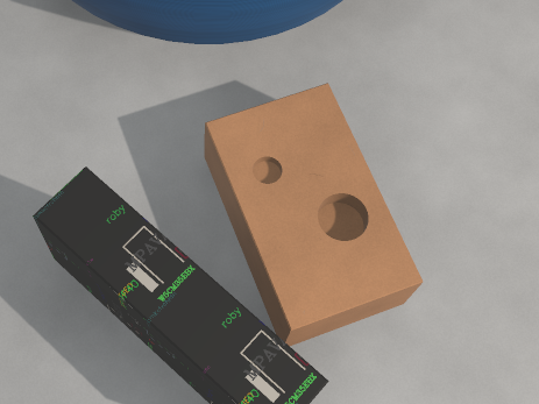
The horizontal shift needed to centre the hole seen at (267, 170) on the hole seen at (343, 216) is 0.037 metres.
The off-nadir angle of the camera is 22°.
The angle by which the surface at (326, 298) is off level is 0°.
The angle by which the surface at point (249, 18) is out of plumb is 14°.
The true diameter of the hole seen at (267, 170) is 0.013 metres.
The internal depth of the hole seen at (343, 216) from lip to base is 0.011 metres.
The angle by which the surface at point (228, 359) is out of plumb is 90°.
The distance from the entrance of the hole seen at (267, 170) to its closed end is 0.005 metres.
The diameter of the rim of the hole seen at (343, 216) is 0.021 metres.
